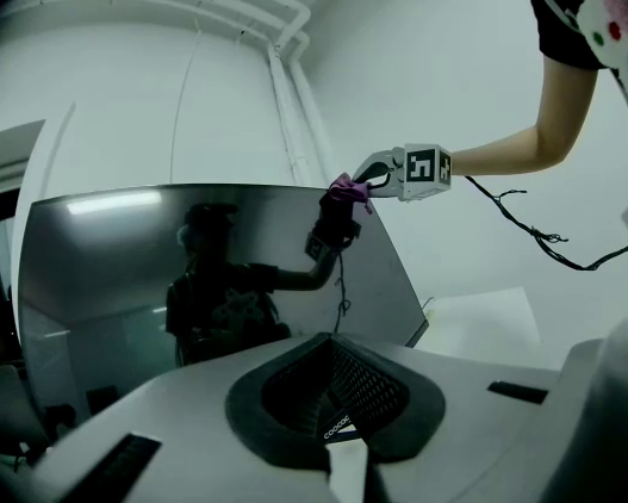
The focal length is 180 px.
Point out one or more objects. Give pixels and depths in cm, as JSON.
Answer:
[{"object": "cloth", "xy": [348, 191], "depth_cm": 35.2}, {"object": "monitor", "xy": [194, 274], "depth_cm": 18.5}]

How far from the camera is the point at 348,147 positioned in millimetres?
955

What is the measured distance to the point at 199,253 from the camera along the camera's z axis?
0.196 metres

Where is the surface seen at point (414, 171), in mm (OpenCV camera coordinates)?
(162, -132, 251)

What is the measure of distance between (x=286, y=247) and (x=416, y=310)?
323 millimetres

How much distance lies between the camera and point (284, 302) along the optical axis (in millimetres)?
228

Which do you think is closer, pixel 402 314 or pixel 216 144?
pixel 402 314

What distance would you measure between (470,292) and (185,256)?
1.028m

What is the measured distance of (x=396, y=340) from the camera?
0.971ft

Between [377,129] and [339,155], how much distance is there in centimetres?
27.2

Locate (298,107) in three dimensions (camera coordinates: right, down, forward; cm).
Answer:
(-12.3, -95.3, 100.1)

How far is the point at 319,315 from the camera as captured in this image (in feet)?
0.804

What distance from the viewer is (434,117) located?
0.656 m

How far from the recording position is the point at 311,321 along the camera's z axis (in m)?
0.235

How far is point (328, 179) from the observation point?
3.070ft

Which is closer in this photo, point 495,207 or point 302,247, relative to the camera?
point 302,247

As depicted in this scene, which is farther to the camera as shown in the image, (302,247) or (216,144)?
(216,144)

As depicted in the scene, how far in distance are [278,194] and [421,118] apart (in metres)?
0.943
